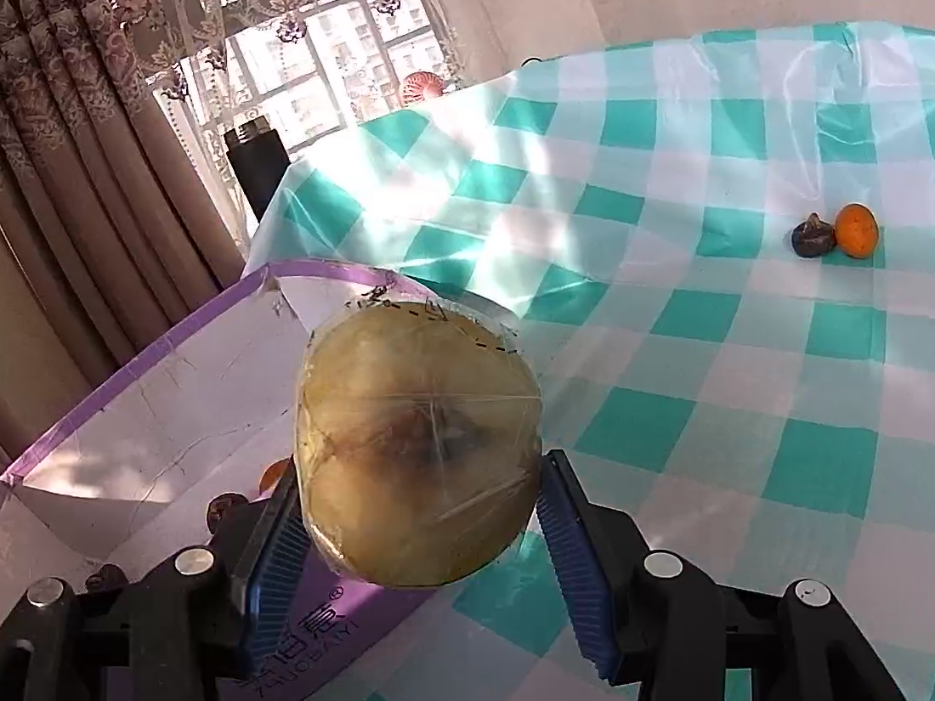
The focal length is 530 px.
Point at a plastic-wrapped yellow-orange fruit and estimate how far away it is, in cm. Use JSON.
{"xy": [417, 408], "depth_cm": 9.9}
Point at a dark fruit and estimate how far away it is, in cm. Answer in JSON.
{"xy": [814, 239], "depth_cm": 31.9}
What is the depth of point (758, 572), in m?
0.178
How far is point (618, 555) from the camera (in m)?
0.077
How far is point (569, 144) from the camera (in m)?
0.491
